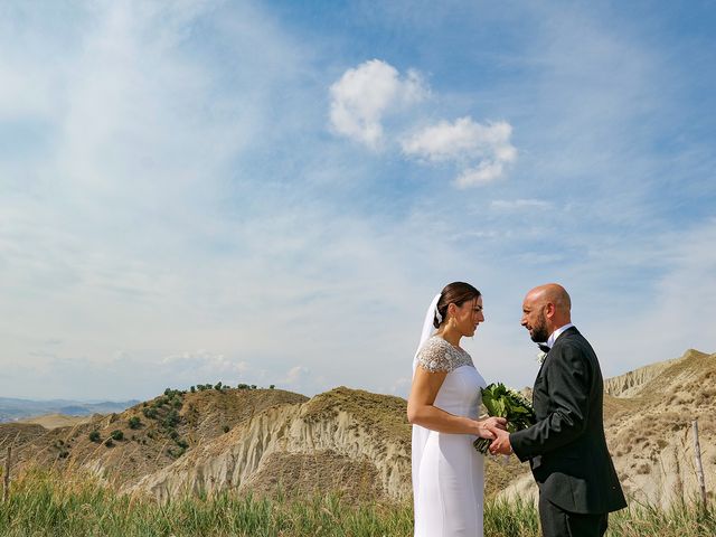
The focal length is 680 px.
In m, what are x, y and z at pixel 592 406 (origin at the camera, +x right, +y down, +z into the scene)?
(1.40, 0.83, 4.09)

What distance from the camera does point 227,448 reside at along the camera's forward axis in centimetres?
3191

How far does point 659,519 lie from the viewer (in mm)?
7133

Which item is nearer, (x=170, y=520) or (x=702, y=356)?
(x=170, y=520)

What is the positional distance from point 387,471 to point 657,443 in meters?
9.82

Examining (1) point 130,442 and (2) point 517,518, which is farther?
(1) point 130,442

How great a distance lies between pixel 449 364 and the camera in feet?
14.7

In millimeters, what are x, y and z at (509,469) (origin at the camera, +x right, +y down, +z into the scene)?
(5432, 7195, 24500)

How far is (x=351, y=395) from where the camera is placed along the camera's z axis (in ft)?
109

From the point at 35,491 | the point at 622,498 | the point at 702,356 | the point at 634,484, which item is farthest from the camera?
the point at 702,356

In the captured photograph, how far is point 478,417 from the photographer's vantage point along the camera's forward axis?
4.68 meters

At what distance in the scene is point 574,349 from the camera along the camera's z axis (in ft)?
13.2

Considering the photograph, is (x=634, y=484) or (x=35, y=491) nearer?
(x=35, y=491)

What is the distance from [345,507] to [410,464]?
17716mm

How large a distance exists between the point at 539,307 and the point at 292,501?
4.87m

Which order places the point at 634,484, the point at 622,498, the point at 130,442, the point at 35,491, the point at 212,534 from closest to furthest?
the point at 622,498 < the point at 212,534 < the point at 35,491 < the point at 634,484 < the point at 130,442

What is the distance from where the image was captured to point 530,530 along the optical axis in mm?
7293

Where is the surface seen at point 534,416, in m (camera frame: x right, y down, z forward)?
(1.17, 0.98, 4.54)

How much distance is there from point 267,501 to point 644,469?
15.5 metres

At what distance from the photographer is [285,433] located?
102 ft

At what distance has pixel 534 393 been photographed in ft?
14.0

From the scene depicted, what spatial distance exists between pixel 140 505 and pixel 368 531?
2883mm

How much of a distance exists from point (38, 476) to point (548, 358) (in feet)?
28.0
